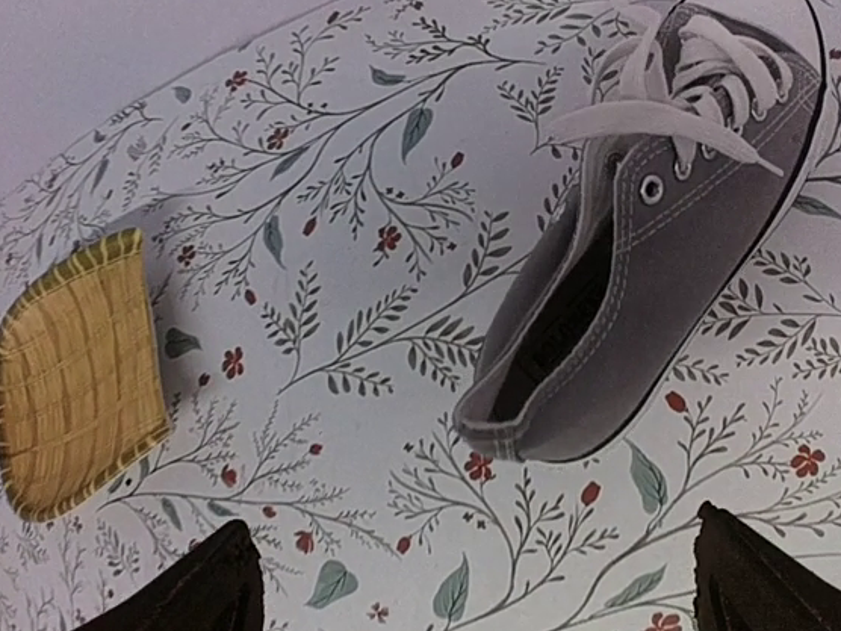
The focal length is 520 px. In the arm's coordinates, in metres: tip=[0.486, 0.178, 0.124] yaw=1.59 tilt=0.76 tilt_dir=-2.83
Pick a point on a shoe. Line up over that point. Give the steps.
Shoe: at (705, 130)
Spot straight below the gripper: (550, 490)
Offset right in the picture ~ 0.066 m
Offset up in the picture ~ 0.112 m
Picture right, in the arm's axes = (cos(yaw), sin(yaw)) = (cos(1.59), sin(1.59)) = (-0.019, 1.000)
Picture up, in the arm's axes = (-sin(yaw), cos(yaw)) = (-1.000, -0.019)
Move = offset right * picture right + offset up * picture up = 0.066 * (-0.019, 1.000) + 0.112 * (-1.000, -0.019) = (-0.113, 0.064) m
Goal = tip + move = (0.486, 0.178) + (-0.113, 0.064) = (0.373, 0.242) m
Distance to move = sqrt((-0.113)**2 + 0.064**2) = 0.130 m
Lined up before the move (within 0.02 m)? 0.130 >= 0.02, so no
